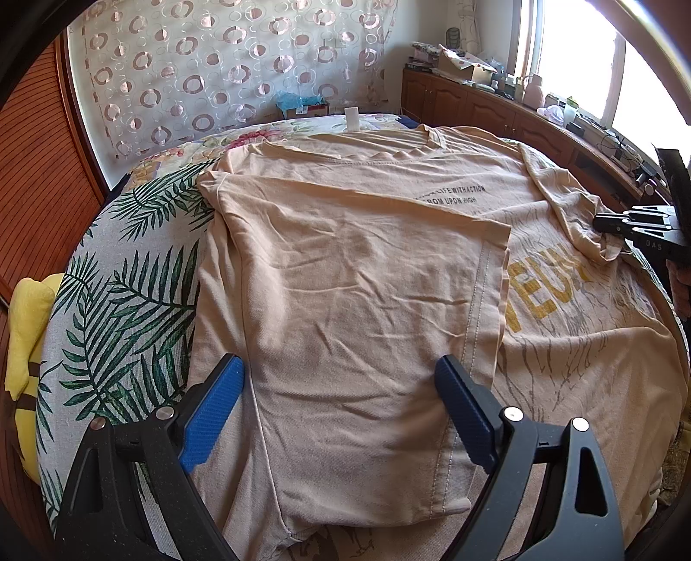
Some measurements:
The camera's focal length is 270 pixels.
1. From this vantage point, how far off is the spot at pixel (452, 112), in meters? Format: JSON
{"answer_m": 1.298}
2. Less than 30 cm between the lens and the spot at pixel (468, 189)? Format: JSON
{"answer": true}
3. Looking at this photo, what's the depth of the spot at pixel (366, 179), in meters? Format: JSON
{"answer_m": 0.206}
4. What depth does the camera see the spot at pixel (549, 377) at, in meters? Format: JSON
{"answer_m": 0.104}
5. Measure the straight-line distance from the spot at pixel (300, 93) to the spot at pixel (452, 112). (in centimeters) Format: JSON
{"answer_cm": 101.2}
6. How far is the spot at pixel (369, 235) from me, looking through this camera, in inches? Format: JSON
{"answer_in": 6.2}
